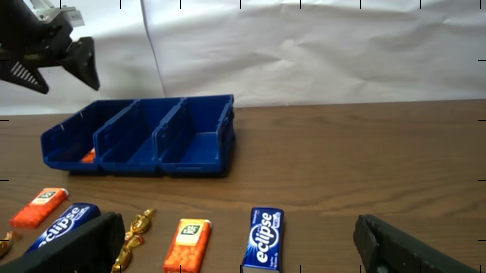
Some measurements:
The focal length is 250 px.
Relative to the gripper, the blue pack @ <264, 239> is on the right.
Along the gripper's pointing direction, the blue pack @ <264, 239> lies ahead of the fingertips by 11 centimeters.
